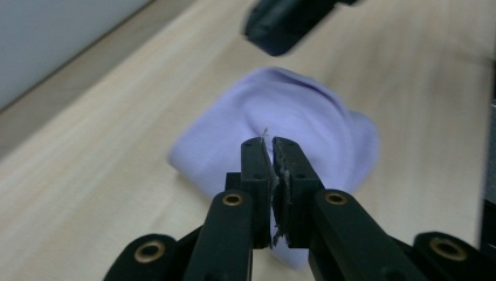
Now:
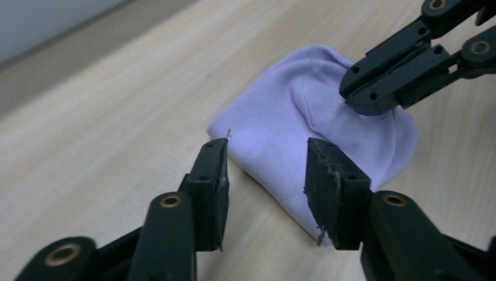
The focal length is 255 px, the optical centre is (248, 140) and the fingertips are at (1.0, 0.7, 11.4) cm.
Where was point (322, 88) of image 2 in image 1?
[275, 107]
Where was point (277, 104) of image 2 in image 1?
[234, 127]
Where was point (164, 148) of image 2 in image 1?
[125, 191]
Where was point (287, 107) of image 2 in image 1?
[243, 129]
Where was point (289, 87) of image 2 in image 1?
[244, 109]
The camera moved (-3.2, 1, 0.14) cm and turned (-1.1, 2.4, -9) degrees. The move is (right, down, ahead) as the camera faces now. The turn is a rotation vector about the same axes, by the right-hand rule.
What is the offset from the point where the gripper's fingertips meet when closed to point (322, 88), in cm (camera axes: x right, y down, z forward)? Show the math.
Same point in image 1: (275, 107)
Lens distortion: small
Without the rotation = (275, 107) rotated by (1.1, -2.4, 9) degrees = (270, 106)
Shift in x = 270 − 322 = -52 px
Pixels from centre = 270 − 248 = 22 px
Depth = (focal length × move right − pixels from centre × move ahead) ÷ shift = (255 × (-3.2) − 22 × 0.14) ÷ (-52) = (-816 − 3.08) ÷ (-52) = -819.08 ÷ (-52) = 15.8 cm
Right of the camera = (x − centre x) × depth ÷ focal length = (322 − 248) × 15.8 ÷ 255 = 4.6 cm
Down from the camera = (y − centre y) × depth ÷ focal length = (88 − 140) × 15.8 ÷ 255 = -3.2 cm
Offset = (right, down, depth) − fingertips = (4.6, -3.2, 15.8) − (1.0, 0.7, 11.4) = (3.6, -3.9, 4.4) cm
Between the fingers? no
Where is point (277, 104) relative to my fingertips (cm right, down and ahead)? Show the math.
Same point in image 1: (234, 127)
Lens distortion: small
Without the rotation = (234, 127) rotated by (1.1, -2.4, 9) degrees = (226, 119)
Shift in x = 226 − 277 = -51 px
Pixels from centre = 226 − 248 = -22 px
Depth = (focal length × move right − pixels from centre × move ahead) ÷ shift = (255 × (-3.2) − (-22) × 0.14) ÷ (-51) = (-816 − (-3.08)) ÷ (-51) = -812.92 ÷ (-51) = 15.9 cm
Right of the camera = (x − centre x) × depth ÷ focal length = (277 − 248) × 15.9 ÷ 255 = 1.8 cm
Down from the camera = (y − centre y) × depth ÷ focal length = (104 − 140) × 15.9 ÷ 255 = -2.2 cm
Offset = (right, down, depth) − fingertips = (1.8, -2.2, 15.9) − (1.0, 0.7, 11.4) = (0.8, -2.9, 4.5) cm
Between the fingers? no
